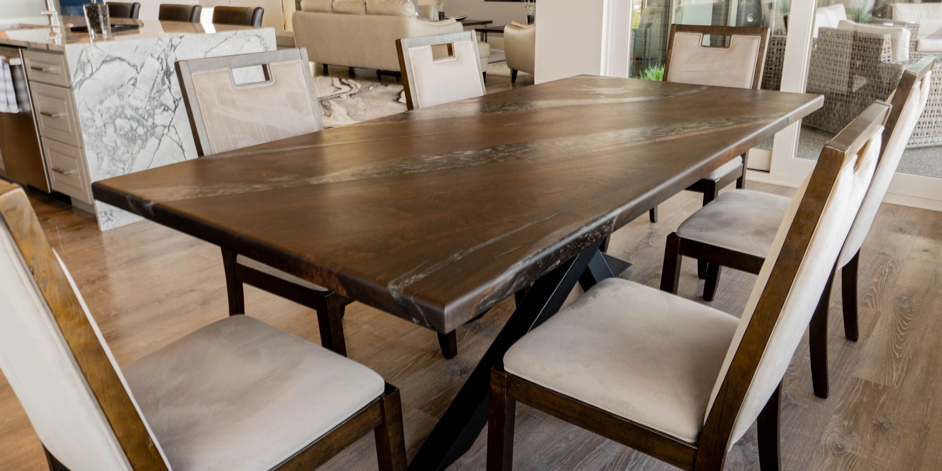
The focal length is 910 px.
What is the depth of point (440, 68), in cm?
316.4
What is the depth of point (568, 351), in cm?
191.3
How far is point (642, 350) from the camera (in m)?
1.91
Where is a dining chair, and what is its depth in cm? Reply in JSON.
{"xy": [250, 121], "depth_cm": 261.4}
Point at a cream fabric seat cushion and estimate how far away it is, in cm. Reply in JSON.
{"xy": [630, 355], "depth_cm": 189.4}
